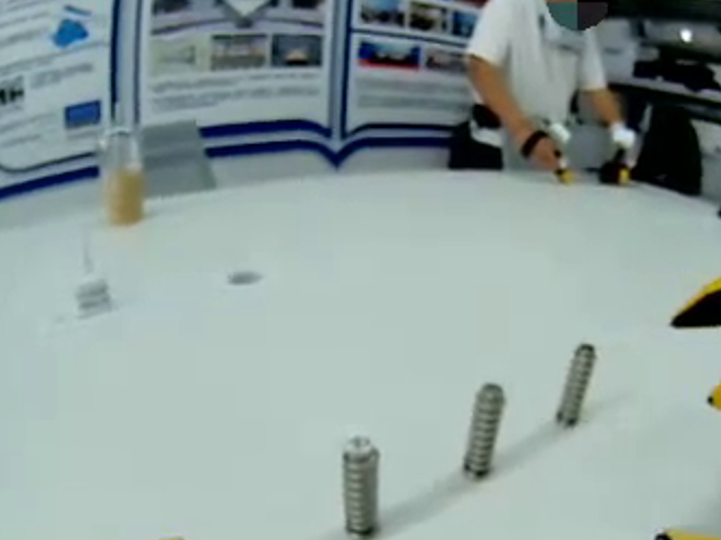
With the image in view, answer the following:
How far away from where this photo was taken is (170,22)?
1.748 meters

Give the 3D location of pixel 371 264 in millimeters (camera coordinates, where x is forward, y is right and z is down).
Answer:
(555, 13, -7)

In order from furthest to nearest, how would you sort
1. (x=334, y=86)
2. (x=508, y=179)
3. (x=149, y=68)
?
(x=334, y=86) > (x=149, y=68) > (x=508, y=179)

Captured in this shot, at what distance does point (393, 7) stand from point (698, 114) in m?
1.963

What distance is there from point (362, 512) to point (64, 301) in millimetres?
444

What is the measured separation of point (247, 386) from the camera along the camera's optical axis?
31.8cm

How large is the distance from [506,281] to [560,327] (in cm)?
11.6

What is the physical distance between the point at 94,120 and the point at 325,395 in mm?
2005

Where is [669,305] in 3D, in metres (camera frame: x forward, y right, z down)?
(0.459, 0.364, 0.034)

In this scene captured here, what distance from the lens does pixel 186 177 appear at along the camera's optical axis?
5.571 feet

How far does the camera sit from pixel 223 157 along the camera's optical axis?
211.2cm

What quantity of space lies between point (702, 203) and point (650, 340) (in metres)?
1.359

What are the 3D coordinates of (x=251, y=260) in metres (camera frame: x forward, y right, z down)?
(0.565, -0.135, -0.014)

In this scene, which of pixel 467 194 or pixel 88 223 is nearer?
pixel 88 223

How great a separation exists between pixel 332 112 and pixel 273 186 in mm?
1389

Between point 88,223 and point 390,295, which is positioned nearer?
point 390,295

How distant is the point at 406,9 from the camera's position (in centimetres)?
224.1

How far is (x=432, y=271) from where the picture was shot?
1.753 ft

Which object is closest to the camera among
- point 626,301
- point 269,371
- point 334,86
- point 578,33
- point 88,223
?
point 269,371

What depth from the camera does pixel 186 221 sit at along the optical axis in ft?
2.513

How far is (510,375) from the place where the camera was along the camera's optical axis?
0.331 metres

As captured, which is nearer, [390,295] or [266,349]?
[266,349]

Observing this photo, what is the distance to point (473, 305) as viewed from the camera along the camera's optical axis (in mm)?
445
